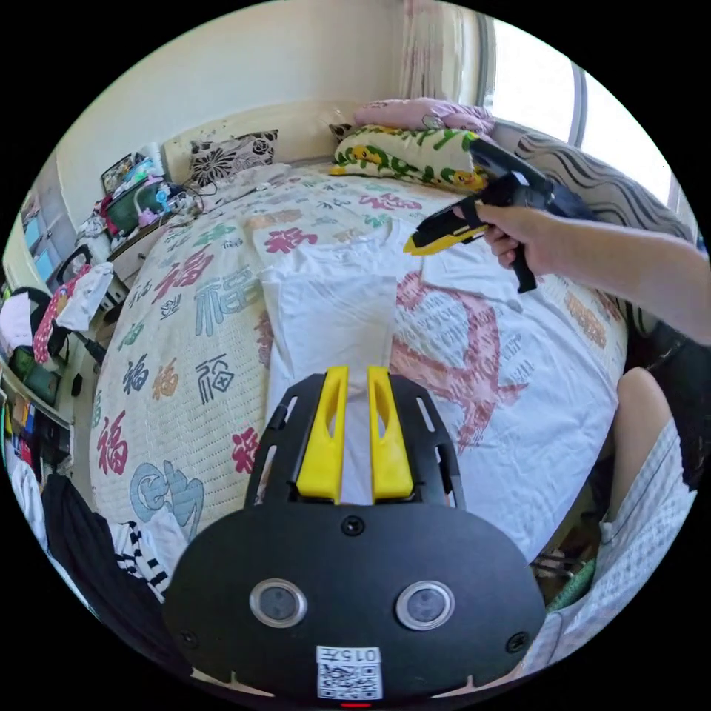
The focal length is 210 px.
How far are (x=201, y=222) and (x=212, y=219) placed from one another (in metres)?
0.087

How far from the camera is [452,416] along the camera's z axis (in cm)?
22.9

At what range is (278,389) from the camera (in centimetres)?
24.7

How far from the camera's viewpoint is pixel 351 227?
0.468 m

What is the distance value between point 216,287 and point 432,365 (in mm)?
434

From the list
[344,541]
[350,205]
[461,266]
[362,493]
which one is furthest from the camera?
[350,205]

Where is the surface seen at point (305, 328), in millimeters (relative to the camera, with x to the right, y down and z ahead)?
(-76, -48, 294)

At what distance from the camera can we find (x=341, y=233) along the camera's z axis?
0.453 metres

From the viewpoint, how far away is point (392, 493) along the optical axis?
2.33 inches

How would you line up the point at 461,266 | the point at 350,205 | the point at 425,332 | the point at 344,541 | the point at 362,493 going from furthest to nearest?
1. the point at 350,205
2. the point at 461,266
3. the point at 425,332
4. the point at 362,493
5. the point at 344,541

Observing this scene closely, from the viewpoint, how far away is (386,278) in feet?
1.162

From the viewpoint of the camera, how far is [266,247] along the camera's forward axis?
1.385ft

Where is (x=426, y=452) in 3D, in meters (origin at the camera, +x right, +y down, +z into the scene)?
(0.025, 0.034, 0.070)

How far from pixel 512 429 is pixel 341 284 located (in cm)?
34.3

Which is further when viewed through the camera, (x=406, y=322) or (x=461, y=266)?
(x=461, y=266)

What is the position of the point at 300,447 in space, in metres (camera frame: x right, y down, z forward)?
(-0.021, 0.032, 0.072)

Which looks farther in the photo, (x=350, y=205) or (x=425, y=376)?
(x=350, y=205)

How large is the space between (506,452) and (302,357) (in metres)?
0.290

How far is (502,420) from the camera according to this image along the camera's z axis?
0.733ft

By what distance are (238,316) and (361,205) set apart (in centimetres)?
54.6

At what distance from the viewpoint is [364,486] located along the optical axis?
19.3 centimetres

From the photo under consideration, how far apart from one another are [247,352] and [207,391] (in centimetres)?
8.1

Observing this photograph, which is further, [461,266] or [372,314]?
[461,266]
